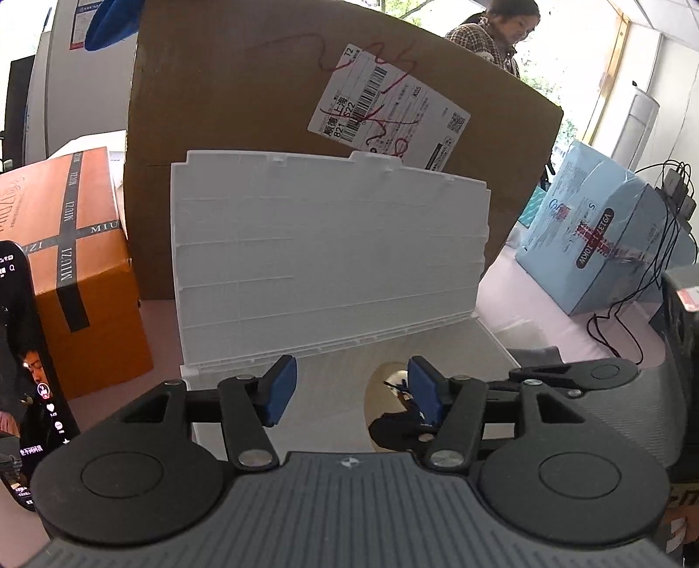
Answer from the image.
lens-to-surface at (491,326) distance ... 40 centimetres
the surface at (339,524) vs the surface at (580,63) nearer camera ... the surface at (339,524)
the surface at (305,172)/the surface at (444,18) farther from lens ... the surface at (444,18)
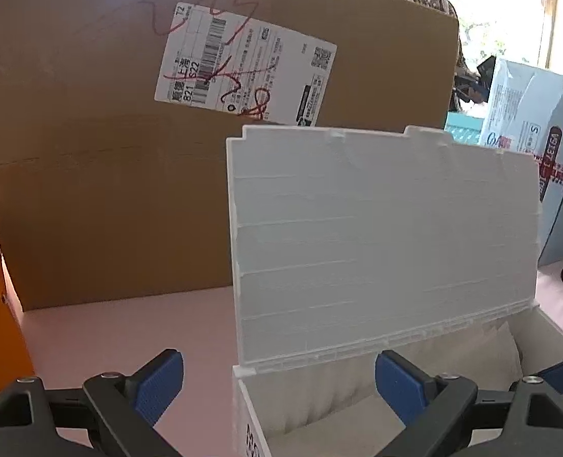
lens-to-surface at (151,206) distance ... 29 centimetres
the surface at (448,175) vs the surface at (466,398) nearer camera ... the surface at (466,398)
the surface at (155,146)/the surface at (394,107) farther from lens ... the surface at (394,107)
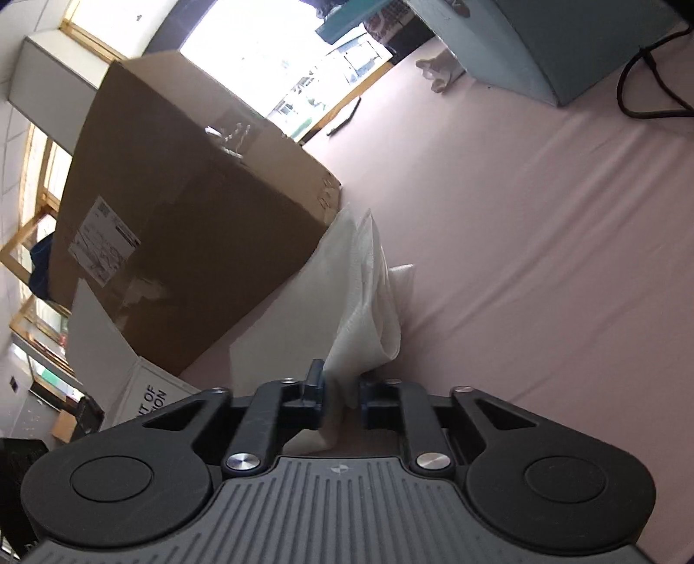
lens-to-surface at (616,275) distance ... 10 centimetres
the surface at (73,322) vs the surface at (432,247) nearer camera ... the surface at (432,247)
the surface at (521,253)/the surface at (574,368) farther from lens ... the surface at (521,253)
